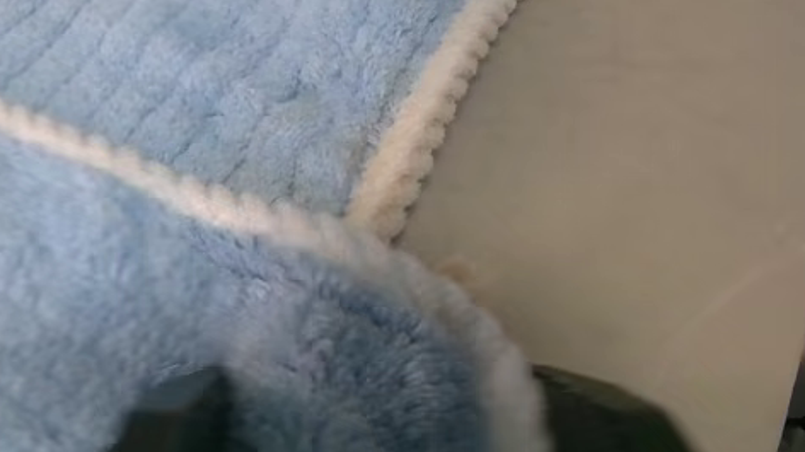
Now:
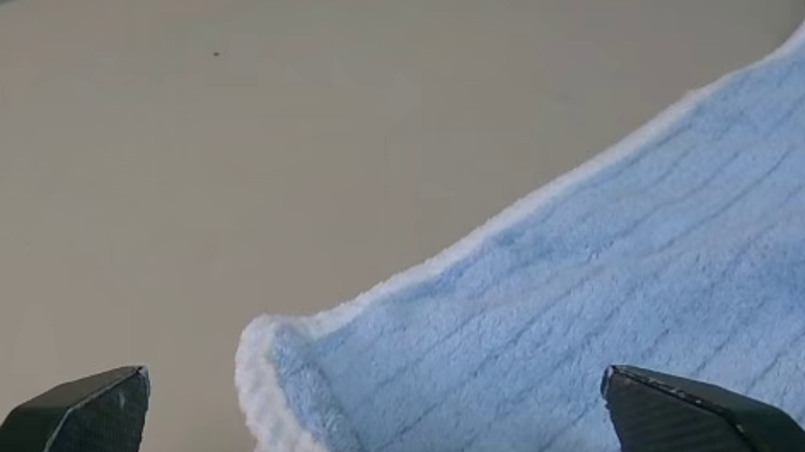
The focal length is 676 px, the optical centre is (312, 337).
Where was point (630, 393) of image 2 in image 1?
on the gripper
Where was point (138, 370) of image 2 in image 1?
on the gripper
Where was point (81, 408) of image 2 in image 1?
on the gripper
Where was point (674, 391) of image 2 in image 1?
on the gripper
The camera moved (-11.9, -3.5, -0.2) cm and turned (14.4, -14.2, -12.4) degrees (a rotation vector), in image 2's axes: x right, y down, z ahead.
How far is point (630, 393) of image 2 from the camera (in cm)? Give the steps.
Match in image 1: it moves with the camera, so can't triangulate
Estimated depth: about 9.6 cm
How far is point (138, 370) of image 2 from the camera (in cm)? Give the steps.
Match in image 1: it moves with the camera, so can't triangulate
Estimated depth: about 9.9 cm
